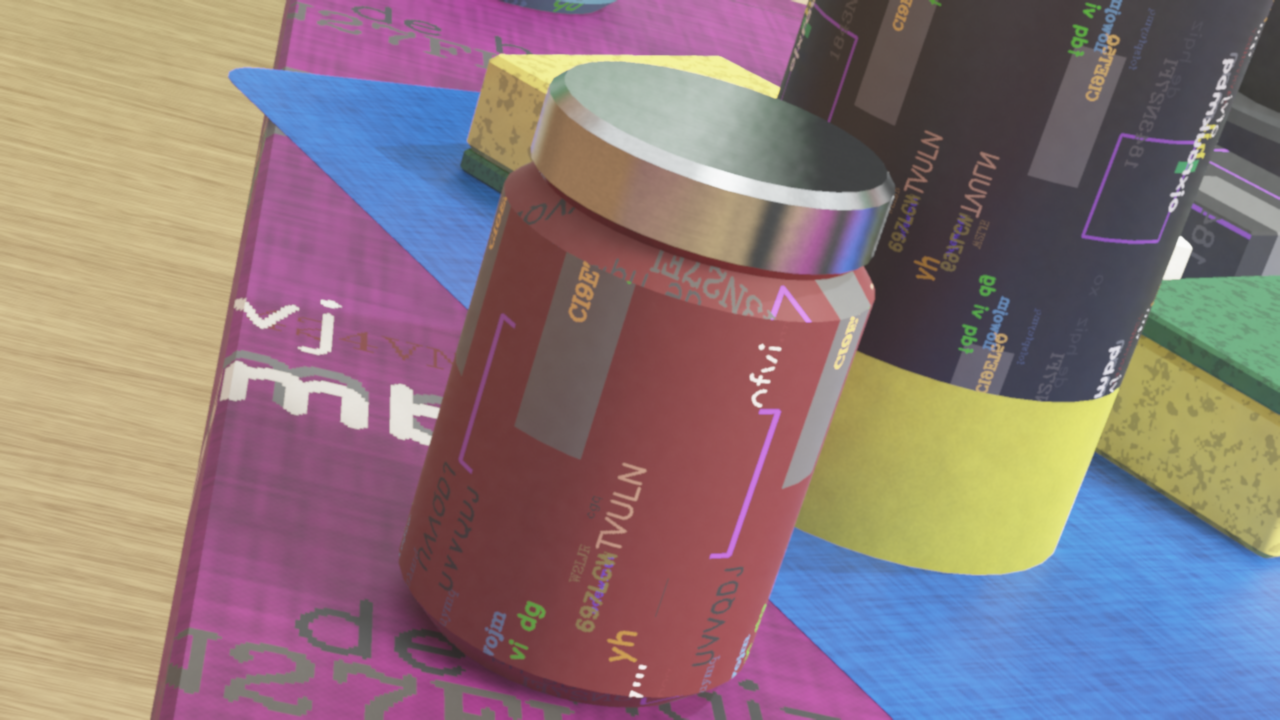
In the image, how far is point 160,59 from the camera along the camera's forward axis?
318.5 cm

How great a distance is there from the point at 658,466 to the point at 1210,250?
38.4cm

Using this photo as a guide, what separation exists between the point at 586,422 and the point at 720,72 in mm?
317

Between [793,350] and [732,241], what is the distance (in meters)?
0.021

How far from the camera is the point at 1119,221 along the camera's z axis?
18.57 inches

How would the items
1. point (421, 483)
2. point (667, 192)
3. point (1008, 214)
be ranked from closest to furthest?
point (667, 192) < point (421, 483) < point (1008, 214)

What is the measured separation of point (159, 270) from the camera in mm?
2534

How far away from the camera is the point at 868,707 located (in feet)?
1.420

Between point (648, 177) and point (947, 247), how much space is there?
0.376ft

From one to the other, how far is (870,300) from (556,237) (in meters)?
0.054

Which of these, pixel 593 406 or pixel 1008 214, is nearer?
pixel 593 406

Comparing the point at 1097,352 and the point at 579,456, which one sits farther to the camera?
the point at 1097,352

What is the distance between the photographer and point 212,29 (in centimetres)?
337.6

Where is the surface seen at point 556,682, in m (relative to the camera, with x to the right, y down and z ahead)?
(-0.014, 0.052, 0.396)

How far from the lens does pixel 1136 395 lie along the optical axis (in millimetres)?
575

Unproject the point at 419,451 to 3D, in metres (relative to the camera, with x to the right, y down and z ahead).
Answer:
(-0.043, 0.018, 0.476)

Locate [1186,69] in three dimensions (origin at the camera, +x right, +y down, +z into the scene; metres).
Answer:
(0.103, -0.055, 0.462)

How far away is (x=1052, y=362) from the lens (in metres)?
0.481

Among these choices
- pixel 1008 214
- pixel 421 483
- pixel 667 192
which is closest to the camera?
pixel 667 192

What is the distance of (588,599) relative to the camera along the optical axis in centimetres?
39.0

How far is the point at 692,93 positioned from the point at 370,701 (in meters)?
0.113

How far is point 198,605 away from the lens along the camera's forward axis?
39.7cm

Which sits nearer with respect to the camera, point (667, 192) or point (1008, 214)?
point (667, 192)
